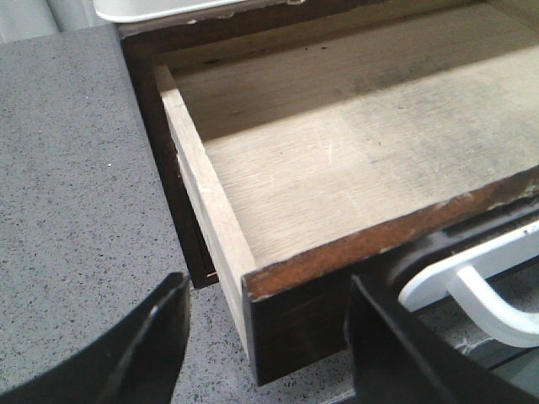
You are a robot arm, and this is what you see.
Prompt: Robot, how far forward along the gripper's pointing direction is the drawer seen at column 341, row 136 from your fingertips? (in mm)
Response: About 155 mm.

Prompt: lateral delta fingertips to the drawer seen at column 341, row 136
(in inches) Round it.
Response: 2 in to the right.

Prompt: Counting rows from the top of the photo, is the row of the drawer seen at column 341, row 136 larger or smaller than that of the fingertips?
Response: Smaller.

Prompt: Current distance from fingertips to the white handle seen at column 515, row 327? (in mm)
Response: About 75 mm.

